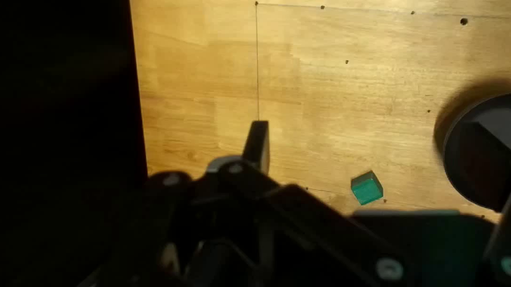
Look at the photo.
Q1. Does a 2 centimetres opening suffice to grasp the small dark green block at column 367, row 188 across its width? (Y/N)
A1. N

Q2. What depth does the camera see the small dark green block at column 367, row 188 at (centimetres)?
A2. 63

